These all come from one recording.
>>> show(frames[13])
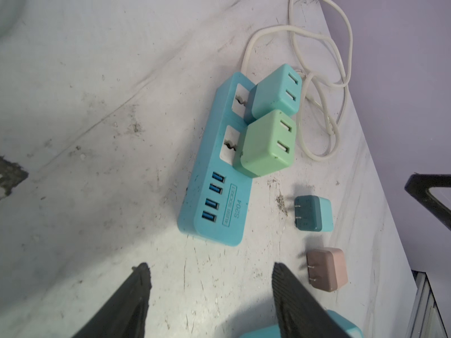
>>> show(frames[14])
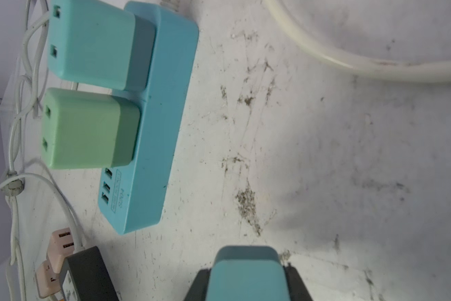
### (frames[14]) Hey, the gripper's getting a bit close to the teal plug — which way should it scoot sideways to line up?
Left.

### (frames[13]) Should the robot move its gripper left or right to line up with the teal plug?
Right.

